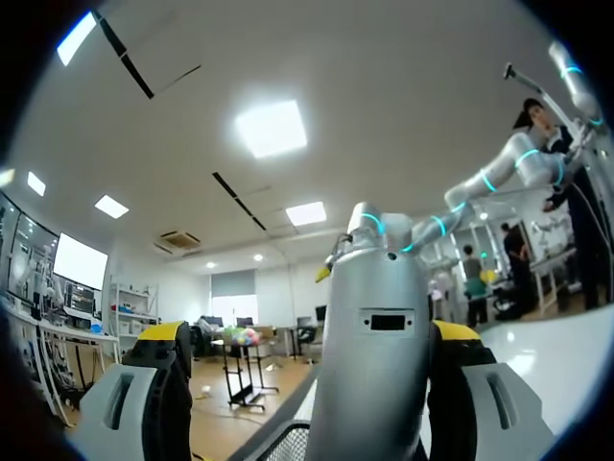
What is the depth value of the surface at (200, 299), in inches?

192.3 inches

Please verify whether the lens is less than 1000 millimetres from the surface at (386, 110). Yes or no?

No

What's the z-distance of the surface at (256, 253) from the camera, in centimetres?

456.0 centimetres

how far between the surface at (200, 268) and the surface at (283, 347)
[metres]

2.978 metres

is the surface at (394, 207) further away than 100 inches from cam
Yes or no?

Yes

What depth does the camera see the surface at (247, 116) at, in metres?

1.556 metres

